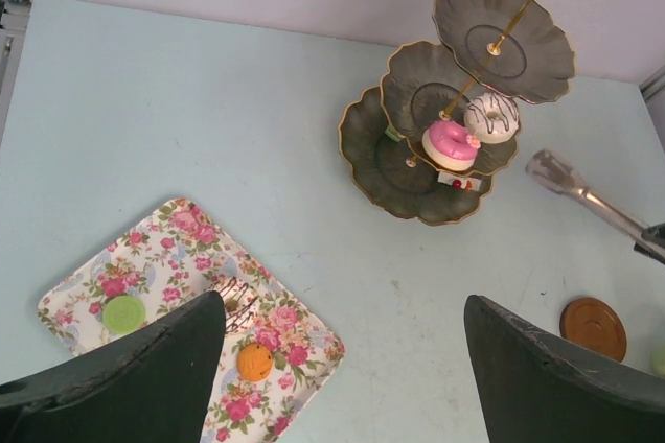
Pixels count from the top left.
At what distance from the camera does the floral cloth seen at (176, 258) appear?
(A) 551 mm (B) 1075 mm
(A) 551 mm
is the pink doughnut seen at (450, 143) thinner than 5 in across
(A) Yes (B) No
(A) Yes
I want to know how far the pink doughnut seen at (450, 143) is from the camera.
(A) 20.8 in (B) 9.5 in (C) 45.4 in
(A) 20.8 in
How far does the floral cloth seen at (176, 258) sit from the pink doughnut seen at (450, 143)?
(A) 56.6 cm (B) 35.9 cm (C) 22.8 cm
(B) 35.9 cm
